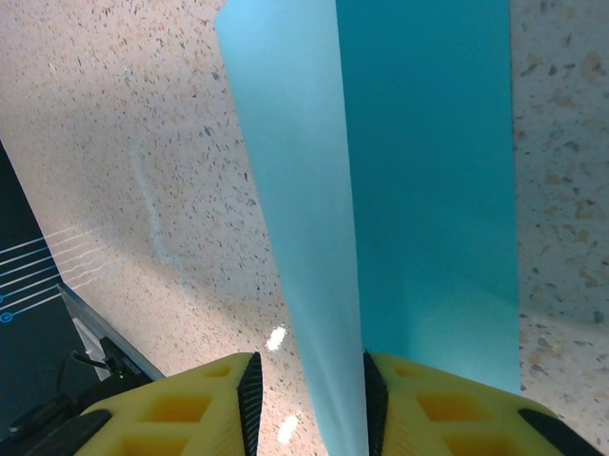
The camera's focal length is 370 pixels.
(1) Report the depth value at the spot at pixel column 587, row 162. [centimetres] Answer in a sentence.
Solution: The camera sees the spot at pixel column 587, row 162 at a depth of 7.8 centimetres.
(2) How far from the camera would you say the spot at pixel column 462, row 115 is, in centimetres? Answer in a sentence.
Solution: The spot at pixel column 462, row 115 appears at a camera distance of 8.8 centimetres.
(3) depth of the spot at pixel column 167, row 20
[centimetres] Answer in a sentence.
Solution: The estimated depth of the spot at pixel column 167, row 20 from the camera is 15.8 centimetres.
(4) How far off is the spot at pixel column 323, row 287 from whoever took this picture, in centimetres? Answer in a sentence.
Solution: The range from the camera to the spot at pixel column 323, row 287 is 14.0 centimetres.
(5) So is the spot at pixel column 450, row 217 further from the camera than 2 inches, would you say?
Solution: yes
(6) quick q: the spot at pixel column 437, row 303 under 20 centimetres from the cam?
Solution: yes
